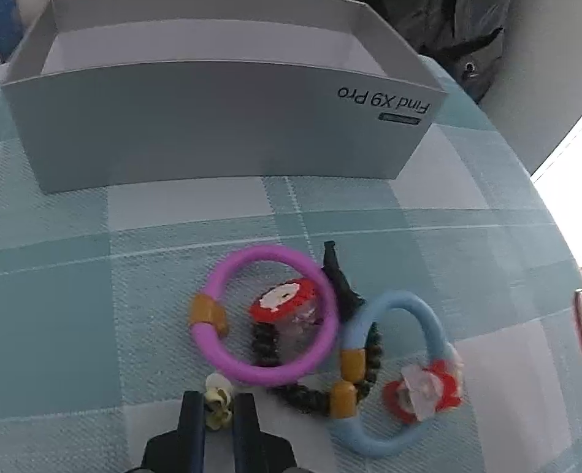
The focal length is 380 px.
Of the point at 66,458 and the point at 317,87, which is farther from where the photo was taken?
the point at 317,87

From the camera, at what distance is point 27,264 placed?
0.409 ft

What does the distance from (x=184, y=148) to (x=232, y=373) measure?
93 millimetres

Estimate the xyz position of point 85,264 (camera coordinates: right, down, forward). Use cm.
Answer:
(-8.0, 0.9, 13.2)

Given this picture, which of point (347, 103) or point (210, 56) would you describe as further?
point (210, 56)

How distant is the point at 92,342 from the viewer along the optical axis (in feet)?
0.381

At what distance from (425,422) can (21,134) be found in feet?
0.631

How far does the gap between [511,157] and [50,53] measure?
31.9cm

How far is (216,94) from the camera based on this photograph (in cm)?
13.2

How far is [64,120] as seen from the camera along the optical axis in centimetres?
11.8

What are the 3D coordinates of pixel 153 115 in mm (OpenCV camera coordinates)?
(-49, -48, 131)

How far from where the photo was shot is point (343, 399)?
0.113 metres

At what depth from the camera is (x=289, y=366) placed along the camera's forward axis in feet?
0.376

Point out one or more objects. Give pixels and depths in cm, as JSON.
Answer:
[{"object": "yellow charm", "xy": [218, 402], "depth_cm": 11.0}]

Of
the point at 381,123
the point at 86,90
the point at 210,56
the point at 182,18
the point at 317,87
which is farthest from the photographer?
the point at 210,56

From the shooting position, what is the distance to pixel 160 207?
156mm

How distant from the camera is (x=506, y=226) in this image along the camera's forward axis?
21.5cm
